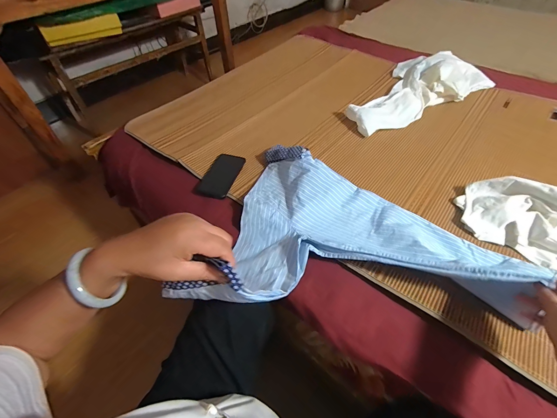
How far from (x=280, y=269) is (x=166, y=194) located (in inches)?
16.10

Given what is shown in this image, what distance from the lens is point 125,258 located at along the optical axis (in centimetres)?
29.5

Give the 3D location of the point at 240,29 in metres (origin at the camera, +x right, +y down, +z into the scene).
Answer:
(-0.353, -1.643, 2.480)

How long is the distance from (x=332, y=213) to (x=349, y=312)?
217 millimetres

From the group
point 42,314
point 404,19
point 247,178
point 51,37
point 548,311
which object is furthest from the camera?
point 404,19

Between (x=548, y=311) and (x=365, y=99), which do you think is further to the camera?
(x=365, y=99)

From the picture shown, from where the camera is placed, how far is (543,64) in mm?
1202

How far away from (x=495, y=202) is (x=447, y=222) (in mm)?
111

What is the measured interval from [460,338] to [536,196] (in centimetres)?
37.4

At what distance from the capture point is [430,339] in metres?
0.468

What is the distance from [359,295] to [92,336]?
881 millimetres

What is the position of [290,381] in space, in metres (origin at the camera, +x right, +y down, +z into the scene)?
(0.027, 0.390, 0.611)

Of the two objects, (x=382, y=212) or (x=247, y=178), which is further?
(x=247, y=178)

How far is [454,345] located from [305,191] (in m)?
0.401

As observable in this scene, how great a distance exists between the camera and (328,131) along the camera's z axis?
2.852 feet

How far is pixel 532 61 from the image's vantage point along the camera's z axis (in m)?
1.222

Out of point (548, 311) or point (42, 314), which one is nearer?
point (42, 314)

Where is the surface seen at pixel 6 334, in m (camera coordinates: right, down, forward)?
(-0.304, 0.140, 0.302)

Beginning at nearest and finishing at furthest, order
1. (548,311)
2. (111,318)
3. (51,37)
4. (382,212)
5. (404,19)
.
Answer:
1. (548,311)
2. (382,212)
3. (111,318)
4. (51,37)
5. (404,19)

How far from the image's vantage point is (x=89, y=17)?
1221 mm

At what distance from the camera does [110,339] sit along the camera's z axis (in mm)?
874

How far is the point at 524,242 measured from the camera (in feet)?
1.883

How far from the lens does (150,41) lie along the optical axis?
1.858 metres
